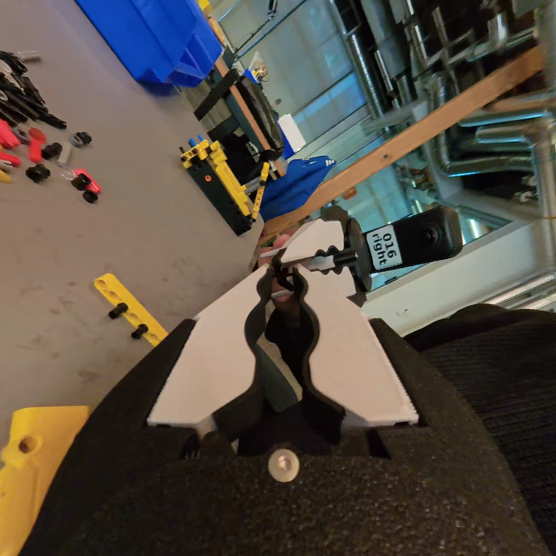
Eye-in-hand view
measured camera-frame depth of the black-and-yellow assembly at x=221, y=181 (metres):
0.36
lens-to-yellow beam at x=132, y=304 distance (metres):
0.15
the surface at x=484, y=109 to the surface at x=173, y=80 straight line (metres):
3.17
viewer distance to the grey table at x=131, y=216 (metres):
0.21
